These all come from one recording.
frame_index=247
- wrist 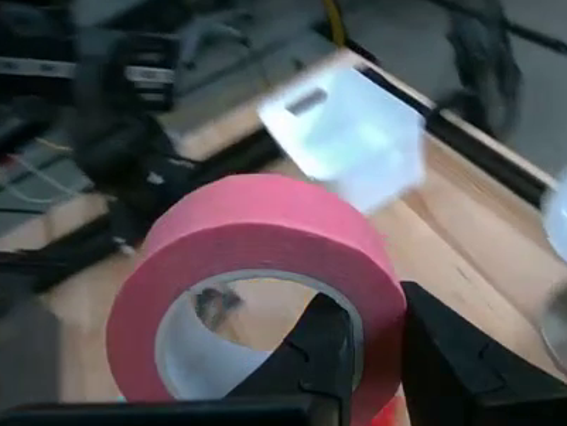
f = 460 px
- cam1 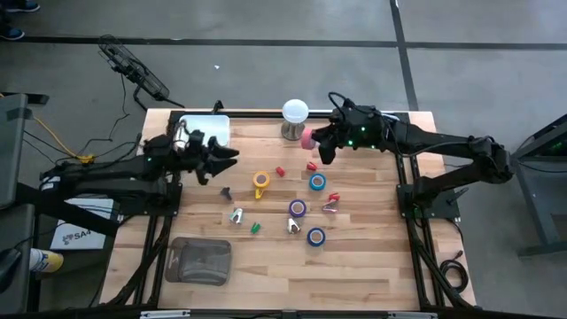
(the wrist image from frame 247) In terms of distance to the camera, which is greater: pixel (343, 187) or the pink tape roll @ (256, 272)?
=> pixel (343, 187)
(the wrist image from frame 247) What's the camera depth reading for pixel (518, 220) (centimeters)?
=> 43.9
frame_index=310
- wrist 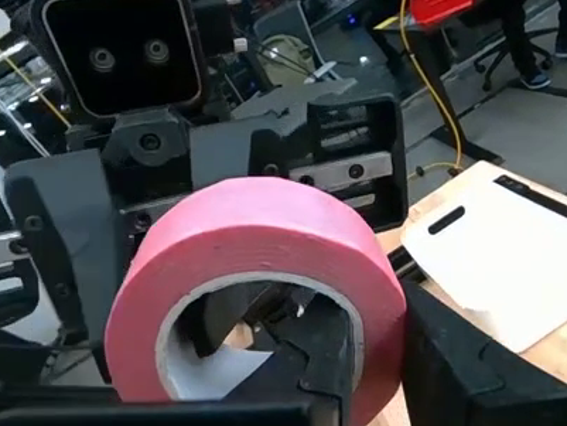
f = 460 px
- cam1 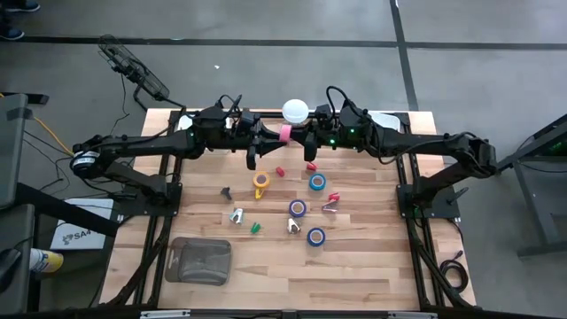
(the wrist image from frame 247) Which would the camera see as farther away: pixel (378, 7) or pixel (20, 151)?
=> pixel (378, 7)
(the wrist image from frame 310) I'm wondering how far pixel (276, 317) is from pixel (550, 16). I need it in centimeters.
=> 347.2
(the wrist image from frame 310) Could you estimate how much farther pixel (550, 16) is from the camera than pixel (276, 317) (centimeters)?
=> 247.7
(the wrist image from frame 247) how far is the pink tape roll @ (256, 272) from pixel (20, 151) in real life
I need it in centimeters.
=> 99.9
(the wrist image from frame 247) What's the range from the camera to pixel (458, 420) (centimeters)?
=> 6.2
